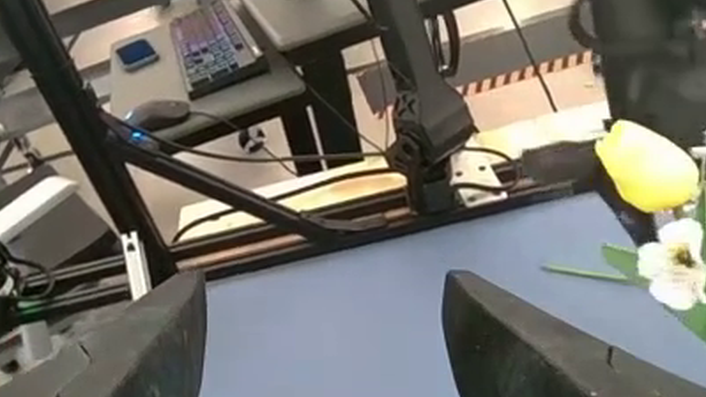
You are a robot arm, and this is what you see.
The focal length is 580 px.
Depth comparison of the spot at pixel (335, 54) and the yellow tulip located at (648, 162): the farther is the spot at pixel (335, 54).
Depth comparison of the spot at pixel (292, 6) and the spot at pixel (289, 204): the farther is the spot at pixel (292, 6).
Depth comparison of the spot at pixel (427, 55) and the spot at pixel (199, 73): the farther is the spot at pixel (199, 73).
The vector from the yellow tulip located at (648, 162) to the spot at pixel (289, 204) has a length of 57.7 centimeters.
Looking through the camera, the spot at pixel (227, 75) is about 102.1 centimeters away.
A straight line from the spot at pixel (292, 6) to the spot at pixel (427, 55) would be 53.1 centimeters long.
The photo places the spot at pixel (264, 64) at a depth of 103.6 centimeters.
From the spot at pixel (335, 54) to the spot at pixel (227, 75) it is 20.0 centimeters.
